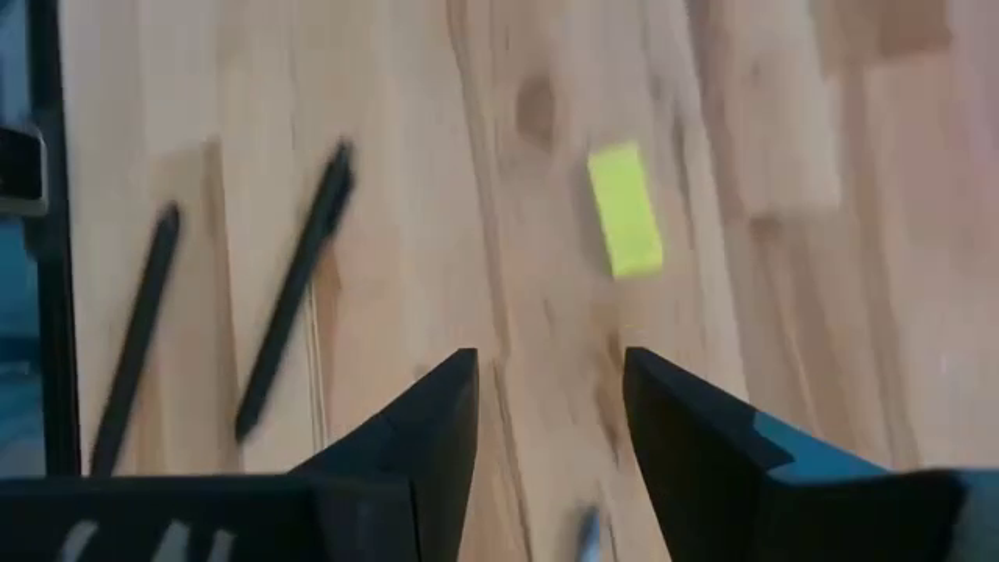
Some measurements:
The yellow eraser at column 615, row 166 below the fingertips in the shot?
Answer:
no
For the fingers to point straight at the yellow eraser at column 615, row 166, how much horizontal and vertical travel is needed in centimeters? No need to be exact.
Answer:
right 3cm, then up 3cm
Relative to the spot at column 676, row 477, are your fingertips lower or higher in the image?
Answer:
higher
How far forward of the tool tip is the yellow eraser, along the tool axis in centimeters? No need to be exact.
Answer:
roughly 11cm
